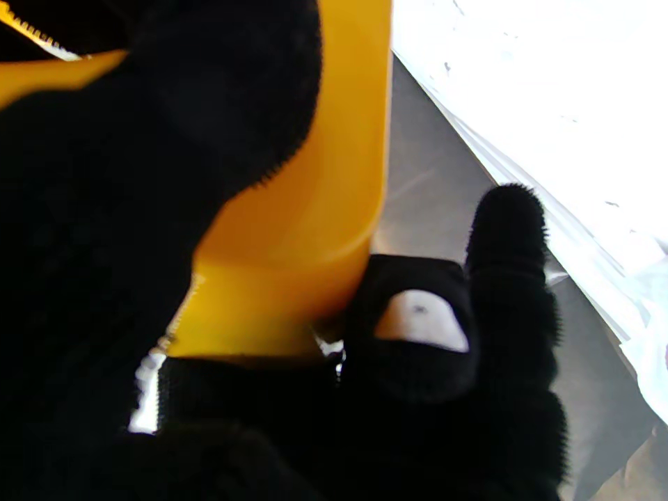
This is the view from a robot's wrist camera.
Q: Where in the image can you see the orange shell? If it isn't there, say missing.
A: column 298, row 209
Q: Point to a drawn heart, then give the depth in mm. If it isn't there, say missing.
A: missing
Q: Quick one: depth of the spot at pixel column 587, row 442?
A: 506mm
